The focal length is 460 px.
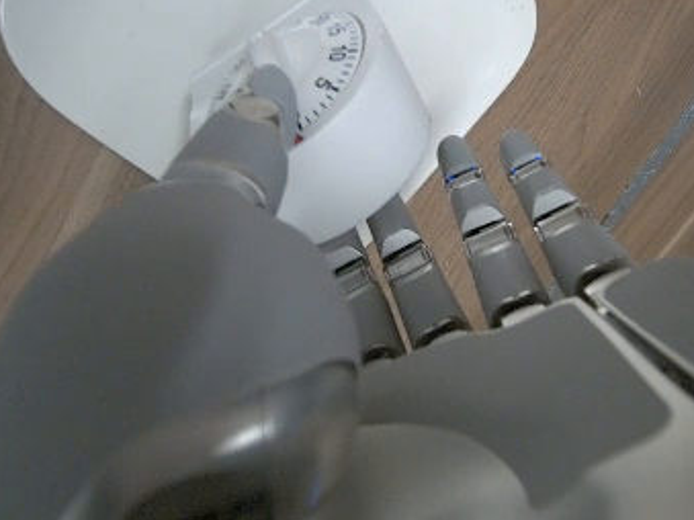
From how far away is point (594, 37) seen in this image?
28.5cm

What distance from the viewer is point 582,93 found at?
0.30m

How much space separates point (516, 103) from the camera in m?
0.30

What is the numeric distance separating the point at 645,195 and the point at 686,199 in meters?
0.06

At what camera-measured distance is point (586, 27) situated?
0.28 metres

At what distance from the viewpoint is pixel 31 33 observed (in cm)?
20.7

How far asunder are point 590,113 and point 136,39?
0.964 ft

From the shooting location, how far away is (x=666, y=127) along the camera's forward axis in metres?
0.34

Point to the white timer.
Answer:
[299, 78]

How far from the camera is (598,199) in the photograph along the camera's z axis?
360mm

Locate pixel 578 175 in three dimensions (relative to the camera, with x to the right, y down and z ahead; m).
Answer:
(0.186, -0.062, 0.342)

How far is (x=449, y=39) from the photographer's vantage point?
0.25 m

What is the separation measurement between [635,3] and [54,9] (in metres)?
0.33

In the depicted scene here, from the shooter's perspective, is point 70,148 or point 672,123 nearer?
point 70,148

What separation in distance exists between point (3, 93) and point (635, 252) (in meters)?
0.47

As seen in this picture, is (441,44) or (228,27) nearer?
(228,27)

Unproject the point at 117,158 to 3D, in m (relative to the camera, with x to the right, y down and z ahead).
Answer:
(-0.119, -0.050, 0.260)

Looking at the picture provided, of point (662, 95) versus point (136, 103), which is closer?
point (136, 103)
